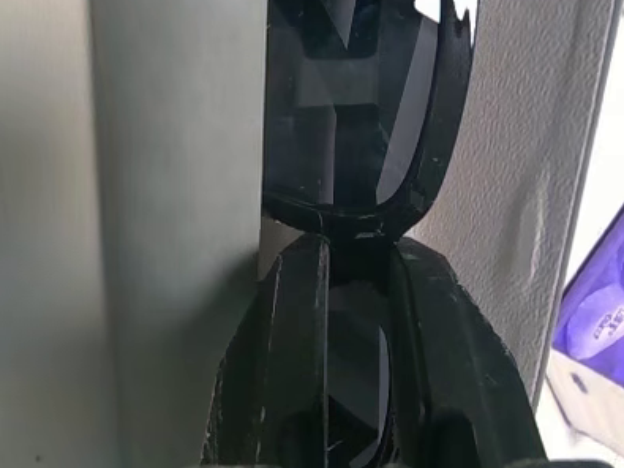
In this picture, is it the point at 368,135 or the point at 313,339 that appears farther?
the point at 368,135

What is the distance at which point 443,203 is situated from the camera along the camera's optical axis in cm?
16.2

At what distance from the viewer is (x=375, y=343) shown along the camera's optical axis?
0.409ft

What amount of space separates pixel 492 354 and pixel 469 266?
0.244 feet

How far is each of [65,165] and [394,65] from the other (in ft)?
0.203

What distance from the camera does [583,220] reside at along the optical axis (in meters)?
0.266

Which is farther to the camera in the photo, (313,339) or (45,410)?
(45,410)

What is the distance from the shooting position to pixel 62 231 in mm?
115

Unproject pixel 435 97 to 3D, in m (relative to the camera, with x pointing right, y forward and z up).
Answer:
(0.022, 0.110, 0.024)

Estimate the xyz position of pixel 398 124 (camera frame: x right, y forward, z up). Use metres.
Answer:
(0.016, 0.112, 0.020)

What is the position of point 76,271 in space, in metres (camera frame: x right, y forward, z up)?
(-0.046, 0.120, -0.007)

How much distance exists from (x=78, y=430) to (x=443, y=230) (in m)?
0.100

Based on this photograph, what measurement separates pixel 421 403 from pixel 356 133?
0.167 feet

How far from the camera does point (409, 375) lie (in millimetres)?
88

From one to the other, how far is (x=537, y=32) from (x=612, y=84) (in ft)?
0.423

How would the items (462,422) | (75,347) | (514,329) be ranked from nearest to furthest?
(462,422), (75,347), (514,329)

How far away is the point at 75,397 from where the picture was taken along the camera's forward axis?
13.0 cm

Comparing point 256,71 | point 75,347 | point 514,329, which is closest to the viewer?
point 256,71

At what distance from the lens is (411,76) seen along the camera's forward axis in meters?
0.109

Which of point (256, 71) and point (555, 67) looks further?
point (555, 67)

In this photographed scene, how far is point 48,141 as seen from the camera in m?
0.108

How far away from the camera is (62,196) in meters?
0.113

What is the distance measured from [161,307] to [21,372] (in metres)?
0.031
